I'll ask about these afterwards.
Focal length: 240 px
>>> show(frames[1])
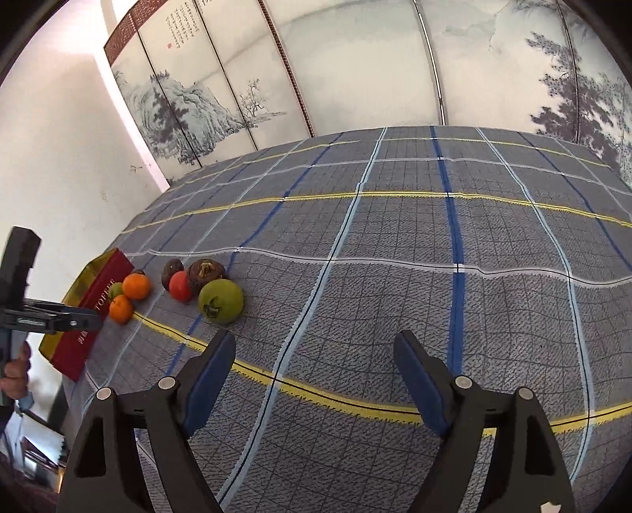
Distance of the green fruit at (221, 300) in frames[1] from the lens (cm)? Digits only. 17.3
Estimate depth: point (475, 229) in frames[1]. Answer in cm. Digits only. 17.9
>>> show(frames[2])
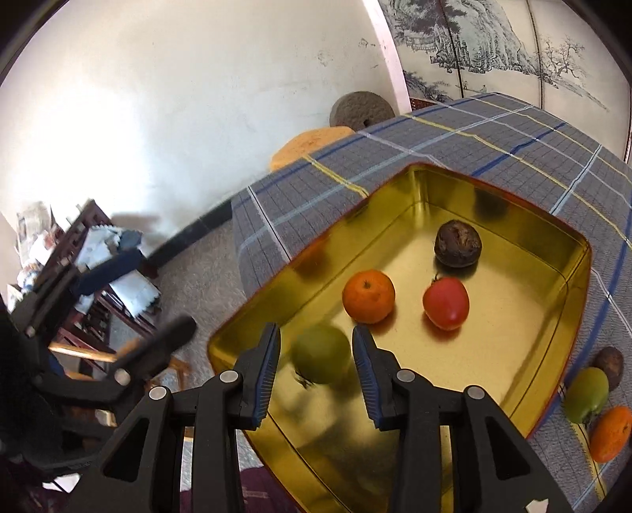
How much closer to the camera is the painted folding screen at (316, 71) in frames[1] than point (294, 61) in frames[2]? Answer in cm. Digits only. 40.6
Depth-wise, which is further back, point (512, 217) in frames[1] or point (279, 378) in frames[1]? point (512, 217) in frames[1]
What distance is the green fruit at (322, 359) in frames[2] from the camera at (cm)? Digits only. 13.7
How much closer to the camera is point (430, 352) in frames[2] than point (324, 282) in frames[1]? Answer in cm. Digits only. 5.2
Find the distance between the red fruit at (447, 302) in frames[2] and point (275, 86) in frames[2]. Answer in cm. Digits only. 151.5
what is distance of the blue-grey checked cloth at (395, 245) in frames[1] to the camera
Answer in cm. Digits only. 19.5
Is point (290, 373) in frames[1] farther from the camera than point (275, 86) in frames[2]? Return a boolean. False
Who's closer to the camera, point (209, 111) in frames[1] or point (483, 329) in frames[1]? point (483, 329) in frames[1]
